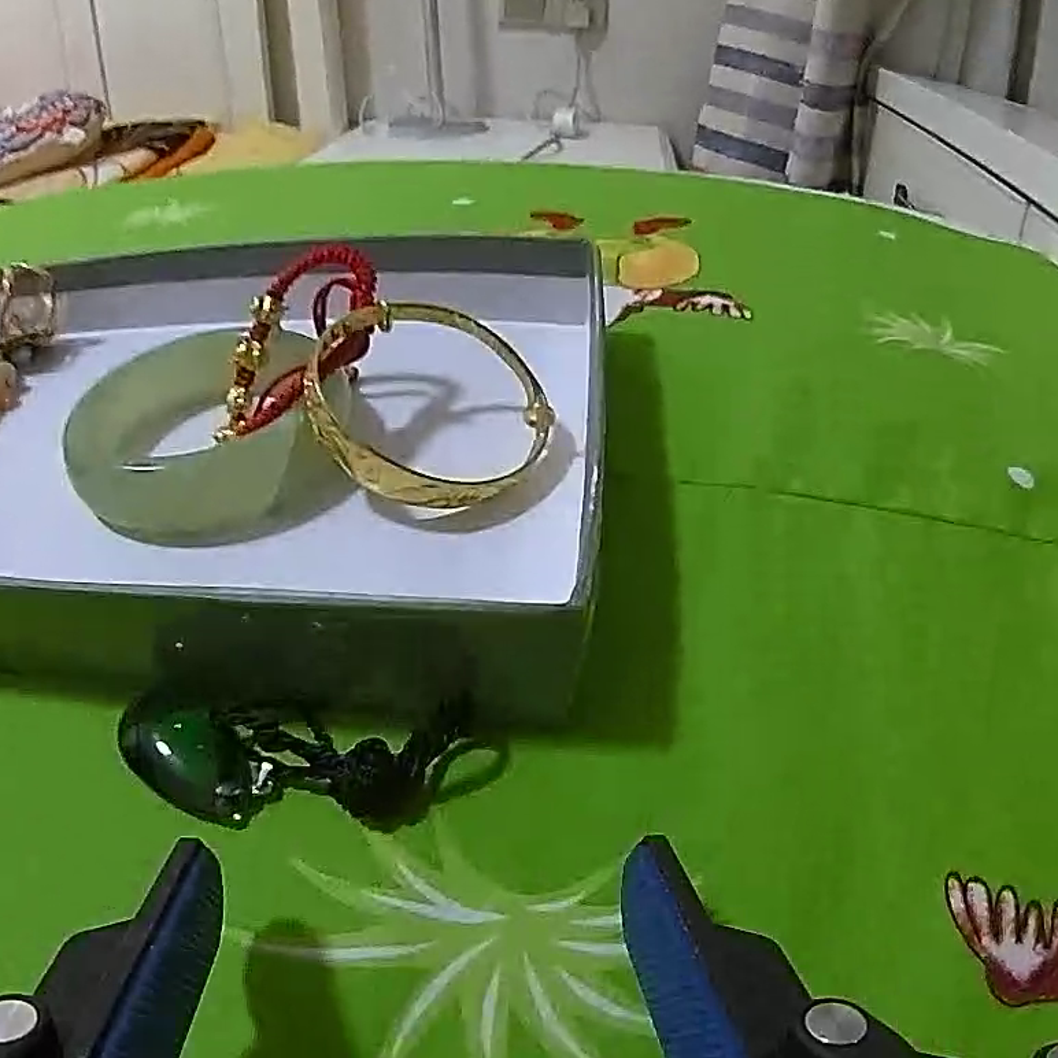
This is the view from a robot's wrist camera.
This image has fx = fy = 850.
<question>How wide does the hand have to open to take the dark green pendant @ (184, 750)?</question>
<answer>roughly 19 millimetres</answer>
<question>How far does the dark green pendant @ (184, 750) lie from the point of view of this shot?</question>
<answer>roughly 154 millimetres</answer>
